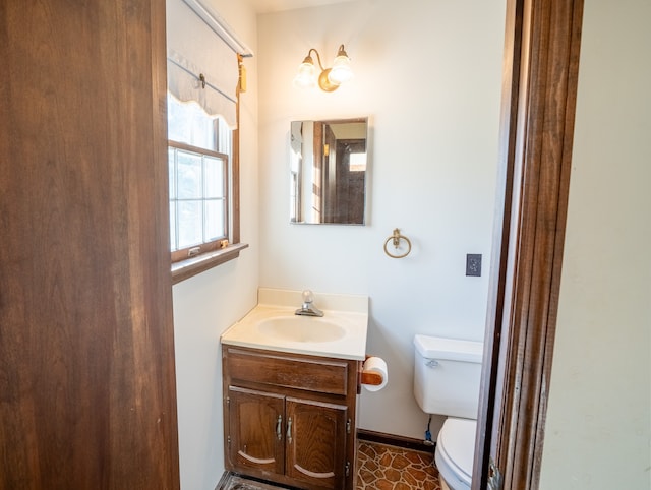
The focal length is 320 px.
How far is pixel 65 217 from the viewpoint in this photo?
0.47 meters

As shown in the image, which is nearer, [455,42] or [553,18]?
[553,18]

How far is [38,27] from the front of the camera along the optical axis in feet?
1.38

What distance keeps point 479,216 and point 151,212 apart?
1.65m

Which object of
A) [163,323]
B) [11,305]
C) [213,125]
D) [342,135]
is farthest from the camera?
[342,135]

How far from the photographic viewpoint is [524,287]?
1.84 ft

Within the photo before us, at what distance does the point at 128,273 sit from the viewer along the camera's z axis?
585 mm

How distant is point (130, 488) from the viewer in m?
0.61

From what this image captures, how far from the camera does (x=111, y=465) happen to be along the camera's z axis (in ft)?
1.85

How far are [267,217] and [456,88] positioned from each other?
1.30m

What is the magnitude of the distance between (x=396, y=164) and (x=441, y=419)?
156 cm

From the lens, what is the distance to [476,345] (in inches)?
69.9

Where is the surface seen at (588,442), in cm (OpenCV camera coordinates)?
(48, 36, 58)

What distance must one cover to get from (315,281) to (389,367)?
27.5 inches

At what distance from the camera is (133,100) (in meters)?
0.58

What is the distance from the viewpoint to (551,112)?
52 centimetres

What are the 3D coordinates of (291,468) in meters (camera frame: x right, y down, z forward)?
(-0.17, 1.13, 1.60)

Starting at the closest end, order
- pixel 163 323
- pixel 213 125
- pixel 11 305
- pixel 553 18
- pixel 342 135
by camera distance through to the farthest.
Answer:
pixel 11 305 < pixel 553 18 < pixel 163 323 < pixel 213 125 < pixel 342 135

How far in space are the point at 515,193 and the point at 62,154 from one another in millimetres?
736

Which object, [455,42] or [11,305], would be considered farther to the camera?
[455,42]

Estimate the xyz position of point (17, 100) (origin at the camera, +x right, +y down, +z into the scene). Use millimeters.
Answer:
(-389, -183, 399)

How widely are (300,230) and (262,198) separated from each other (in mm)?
316

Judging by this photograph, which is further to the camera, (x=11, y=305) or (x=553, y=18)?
(x=553, y=18)
